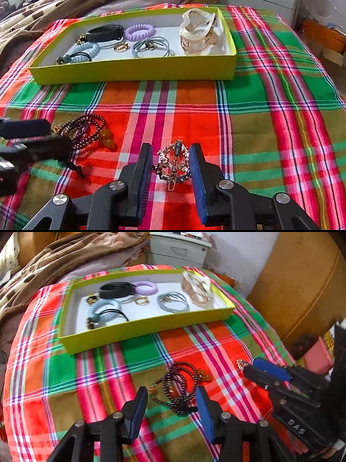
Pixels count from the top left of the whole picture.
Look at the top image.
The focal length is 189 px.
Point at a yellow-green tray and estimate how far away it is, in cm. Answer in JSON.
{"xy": [134, 74], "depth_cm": 20.7}
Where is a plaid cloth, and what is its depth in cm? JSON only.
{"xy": [262, 129], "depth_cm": 15.6}
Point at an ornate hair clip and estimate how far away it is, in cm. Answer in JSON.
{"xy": [173, 163], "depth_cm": 12.6}
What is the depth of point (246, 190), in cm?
7.2
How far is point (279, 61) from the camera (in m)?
0.216
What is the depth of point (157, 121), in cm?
17.3
